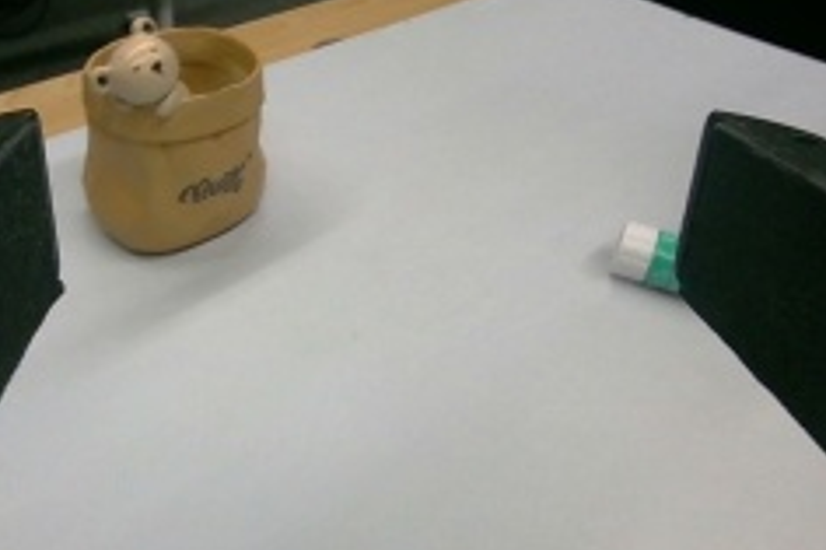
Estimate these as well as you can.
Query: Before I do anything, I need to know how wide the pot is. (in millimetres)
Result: about 72 mm
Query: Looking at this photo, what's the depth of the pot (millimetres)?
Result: about 316 mm
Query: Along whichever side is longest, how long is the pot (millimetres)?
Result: about 105 mm
